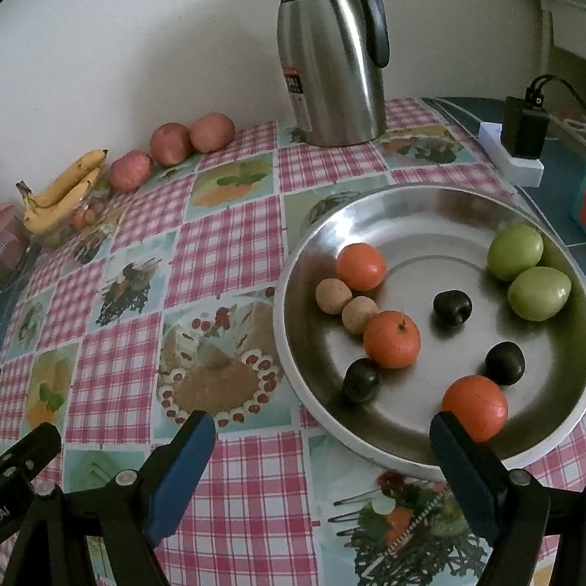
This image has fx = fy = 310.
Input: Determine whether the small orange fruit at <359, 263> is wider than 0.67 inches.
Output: Yes
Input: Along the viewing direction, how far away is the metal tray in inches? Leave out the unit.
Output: 9.7
